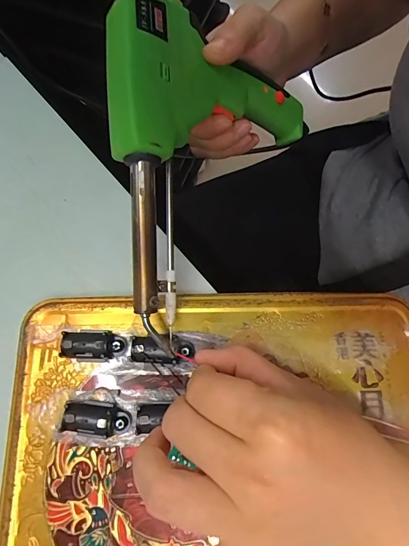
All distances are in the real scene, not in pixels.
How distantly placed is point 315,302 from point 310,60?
0.207 metres

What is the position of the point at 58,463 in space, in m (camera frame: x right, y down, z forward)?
(-0.080, 0.104, 0.195)

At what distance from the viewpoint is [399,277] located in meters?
0.311

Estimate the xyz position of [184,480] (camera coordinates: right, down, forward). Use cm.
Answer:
(-0.7, 7.5, 13.0)

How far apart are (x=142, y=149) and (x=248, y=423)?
0.135 m

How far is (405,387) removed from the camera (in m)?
0.204

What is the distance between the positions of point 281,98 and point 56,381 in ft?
0.773

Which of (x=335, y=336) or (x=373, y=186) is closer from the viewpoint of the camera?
(x=335, y=336)

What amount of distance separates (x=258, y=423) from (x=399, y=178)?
28.3cm

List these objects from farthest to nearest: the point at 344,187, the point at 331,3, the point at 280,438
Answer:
the point at 344,187, the point at 331,3, the point at 280,438

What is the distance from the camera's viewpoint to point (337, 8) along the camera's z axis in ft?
0.911

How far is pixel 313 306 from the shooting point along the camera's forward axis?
8.55 inches

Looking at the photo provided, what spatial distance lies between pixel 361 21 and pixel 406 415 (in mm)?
309

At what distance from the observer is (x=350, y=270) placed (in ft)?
1.160

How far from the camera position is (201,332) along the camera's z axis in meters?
0.213

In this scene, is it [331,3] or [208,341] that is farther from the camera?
[331,3]

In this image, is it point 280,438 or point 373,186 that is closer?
point 280,438

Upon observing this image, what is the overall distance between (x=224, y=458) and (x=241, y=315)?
0.096m

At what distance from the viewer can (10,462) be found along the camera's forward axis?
195 mm

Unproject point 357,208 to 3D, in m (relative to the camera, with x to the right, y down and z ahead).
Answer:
(0.149, -0.063, 0.347)

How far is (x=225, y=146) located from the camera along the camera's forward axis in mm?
243

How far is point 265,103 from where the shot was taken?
24.8cm

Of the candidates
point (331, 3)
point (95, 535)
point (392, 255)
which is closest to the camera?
point (95, 535)
